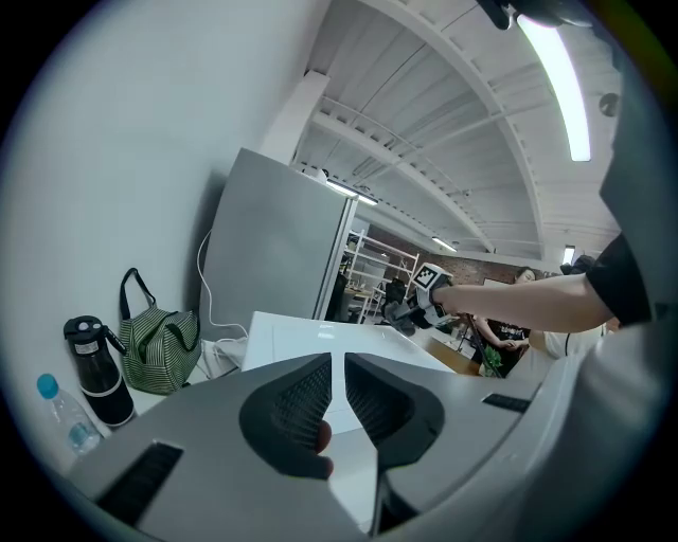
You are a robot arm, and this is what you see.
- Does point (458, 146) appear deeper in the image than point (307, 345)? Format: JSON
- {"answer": true}
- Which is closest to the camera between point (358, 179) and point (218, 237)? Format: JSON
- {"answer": "point (218, 237)"}
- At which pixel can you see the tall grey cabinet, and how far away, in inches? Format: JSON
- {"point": [271, 244], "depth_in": 24}
